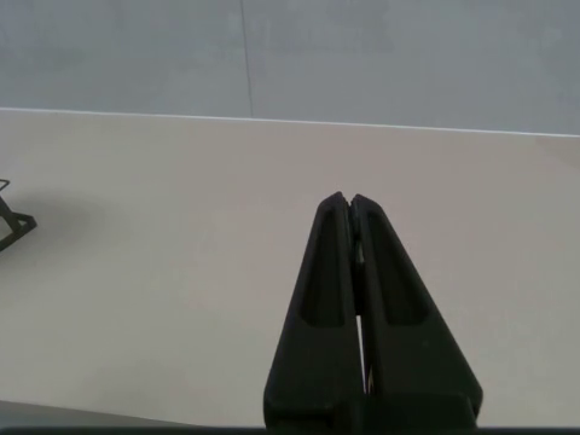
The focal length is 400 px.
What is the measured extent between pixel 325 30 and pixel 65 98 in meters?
0.552

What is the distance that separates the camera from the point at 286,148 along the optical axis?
0.567 meters

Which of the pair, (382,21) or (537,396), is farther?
(382,21)

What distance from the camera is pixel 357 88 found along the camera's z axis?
2.351 feet

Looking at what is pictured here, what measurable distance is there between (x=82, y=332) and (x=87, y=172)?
0.269 metres

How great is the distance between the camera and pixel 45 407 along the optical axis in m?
0.312

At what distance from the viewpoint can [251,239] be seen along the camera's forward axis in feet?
1.402

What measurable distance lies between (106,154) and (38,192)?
0.103 meters

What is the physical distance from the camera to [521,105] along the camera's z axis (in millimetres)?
680

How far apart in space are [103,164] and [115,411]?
1.180 ft

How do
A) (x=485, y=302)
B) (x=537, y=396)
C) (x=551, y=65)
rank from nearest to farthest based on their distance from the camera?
1. (x=537, y=396)
2. (x=485, y=302)
3. (x=551, y=65)

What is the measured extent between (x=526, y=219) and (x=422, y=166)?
14.6 centimetres

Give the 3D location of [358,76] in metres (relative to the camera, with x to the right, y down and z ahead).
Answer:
(0.124, -0.256, 0.706)

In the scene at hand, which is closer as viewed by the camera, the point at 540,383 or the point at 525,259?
the point at 540,383

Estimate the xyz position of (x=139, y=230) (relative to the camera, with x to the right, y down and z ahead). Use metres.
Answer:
(-0.166, 0.014, 0.452)

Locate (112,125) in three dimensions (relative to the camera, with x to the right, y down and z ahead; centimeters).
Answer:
(-28.2, -14.8, 65.2)

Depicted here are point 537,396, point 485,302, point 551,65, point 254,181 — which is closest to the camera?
point 537,396

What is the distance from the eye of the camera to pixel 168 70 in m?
0.769

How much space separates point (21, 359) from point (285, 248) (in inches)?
9.62

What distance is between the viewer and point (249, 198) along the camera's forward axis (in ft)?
1.584

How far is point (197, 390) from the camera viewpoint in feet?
1.013

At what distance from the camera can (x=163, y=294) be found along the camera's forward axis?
381 mm
